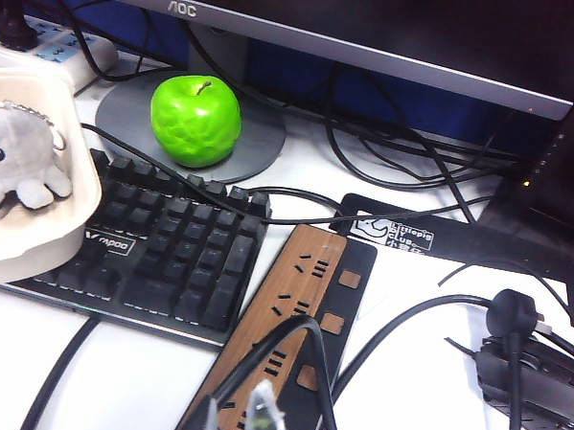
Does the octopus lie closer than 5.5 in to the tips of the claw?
no
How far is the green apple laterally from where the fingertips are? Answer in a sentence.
The sideways correction needed to align the end effector with the green apple is 2.4 in to the left.
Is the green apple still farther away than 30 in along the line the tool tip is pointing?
no
